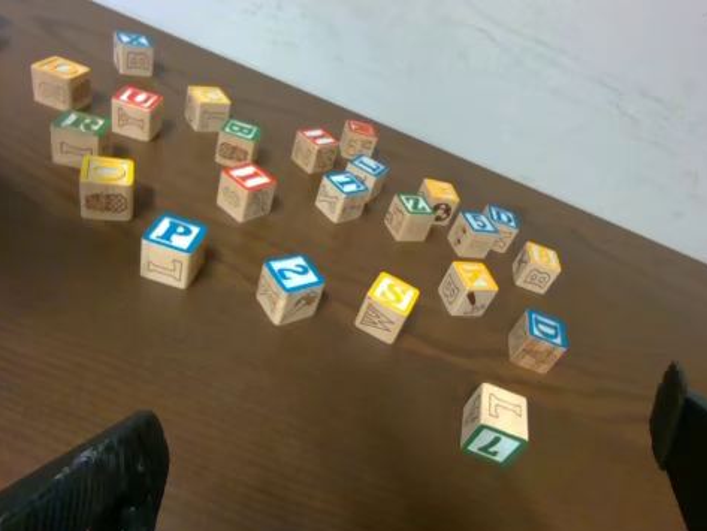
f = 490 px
Q: Can you confirm the jaws are lined up with the yellow-faced cube at (392, 296) to within 5 cm?
A: Nope.
Q: How far forward, along the gripper's axis, is the yellow-faced cube at (392, 296) from the tips of the jaws? Give it in cm. Just the number.
A: 21.0
Q: Which way should the end effector shift to line up with the pale-sided cube at (292, 281), left or right?
A: left
